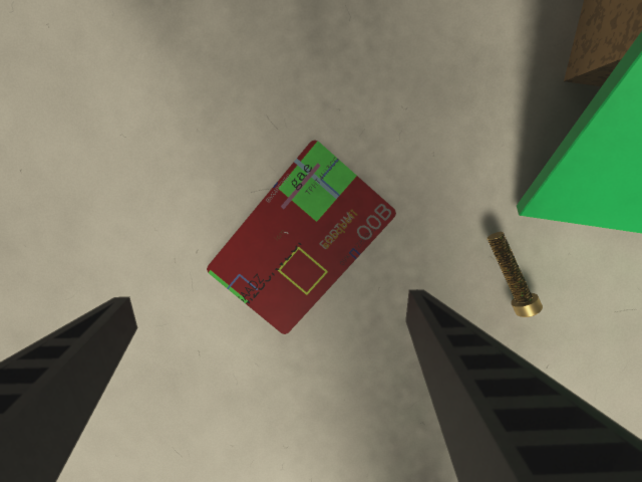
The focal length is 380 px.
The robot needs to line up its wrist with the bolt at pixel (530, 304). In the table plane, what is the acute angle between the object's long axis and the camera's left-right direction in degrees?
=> 62
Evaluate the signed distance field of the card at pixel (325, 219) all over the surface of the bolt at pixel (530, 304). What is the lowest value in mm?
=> 44
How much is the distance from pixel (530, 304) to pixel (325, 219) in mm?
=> 103
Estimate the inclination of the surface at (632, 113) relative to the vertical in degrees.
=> 48
